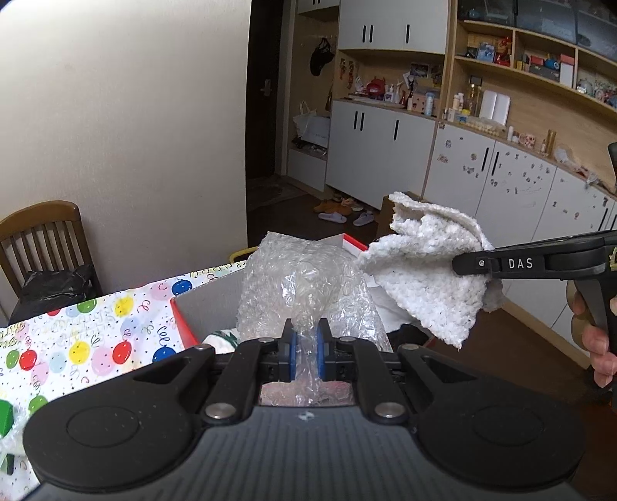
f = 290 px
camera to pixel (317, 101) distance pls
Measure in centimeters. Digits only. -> 268.5
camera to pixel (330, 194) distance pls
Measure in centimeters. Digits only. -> 271.1
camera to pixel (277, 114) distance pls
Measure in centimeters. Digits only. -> 281.3
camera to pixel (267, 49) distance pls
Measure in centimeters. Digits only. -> 235.4
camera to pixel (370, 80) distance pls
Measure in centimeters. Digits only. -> 218.8
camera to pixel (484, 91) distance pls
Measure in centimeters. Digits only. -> 145.2
